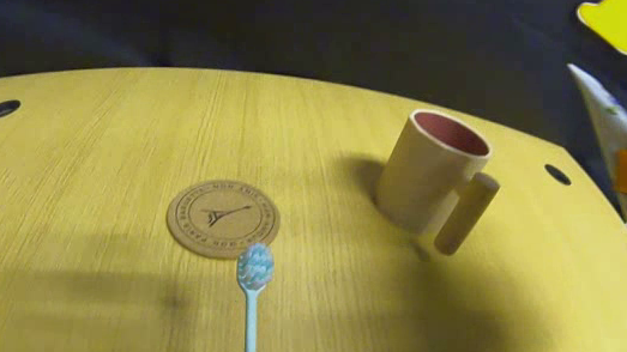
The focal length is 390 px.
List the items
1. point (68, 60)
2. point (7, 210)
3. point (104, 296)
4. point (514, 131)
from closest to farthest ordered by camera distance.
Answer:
1. point (104, 296)
2. point (7, 210)
3. point (68, 60)
4. point (514, 131)

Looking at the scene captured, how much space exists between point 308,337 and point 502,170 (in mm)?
432

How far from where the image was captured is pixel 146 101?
1.462 ft

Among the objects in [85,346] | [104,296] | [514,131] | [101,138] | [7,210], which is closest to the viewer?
[85,346]

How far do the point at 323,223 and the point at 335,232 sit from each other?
0.01 meters

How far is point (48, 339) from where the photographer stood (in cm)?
17.6

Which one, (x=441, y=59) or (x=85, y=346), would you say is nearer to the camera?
(x=85, y=346)

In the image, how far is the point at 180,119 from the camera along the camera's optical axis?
0.42m

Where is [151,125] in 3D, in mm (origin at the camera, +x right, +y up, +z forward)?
(-173, 72, 400)

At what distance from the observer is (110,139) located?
0.36 meters

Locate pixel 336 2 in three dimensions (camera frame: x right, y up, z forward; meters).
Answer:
(0.039, 0.268, 0.470)

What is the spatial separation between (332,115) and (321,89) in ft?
0.29

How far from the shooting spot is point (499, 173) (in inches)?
20.26

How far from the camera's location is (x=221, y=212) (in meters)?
0.31

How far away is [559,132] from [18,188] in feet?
2.78

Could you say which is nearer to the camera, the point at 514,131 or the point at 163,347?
the point at 163,347

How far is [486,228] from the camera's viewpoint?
1.260ft

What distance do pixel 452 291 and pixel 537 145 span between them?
1.716 ft

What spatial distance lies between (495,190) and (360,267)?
12.6 cm

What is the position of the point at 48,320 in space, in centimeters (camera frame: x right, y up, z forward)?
(-17.0, -9.5, 18.7)

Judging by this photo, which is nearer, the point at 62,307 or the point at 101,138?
the point at 62,307

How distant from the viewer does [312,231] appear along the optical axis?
0.31 m

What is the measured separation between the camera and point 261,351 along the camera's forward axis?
21.0 centimetres
